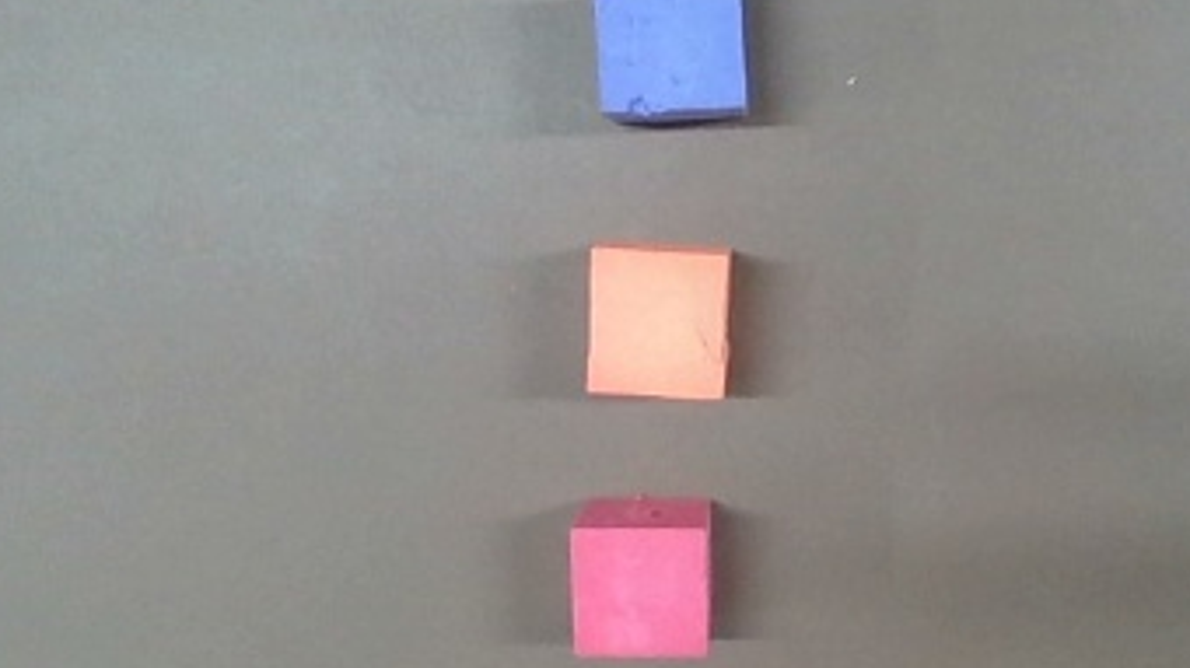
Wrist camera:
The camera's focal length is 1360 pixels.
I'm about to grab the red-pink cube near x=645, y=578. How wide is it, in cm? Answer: around 6.4 centimeters
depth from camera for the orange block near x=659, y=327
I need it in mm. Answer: around 586 millimeters
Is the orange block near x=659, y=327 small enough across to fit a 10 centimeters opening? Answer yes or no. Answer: yes
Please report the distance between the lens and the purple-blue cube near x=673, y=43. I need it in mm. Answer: around 567 millimeters
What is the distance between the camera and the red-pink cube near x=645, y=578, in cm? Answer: around 60.1 centimeters
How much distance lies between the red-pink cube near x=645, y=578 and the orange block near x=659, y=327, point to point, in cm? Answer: around 11.2 centimeters
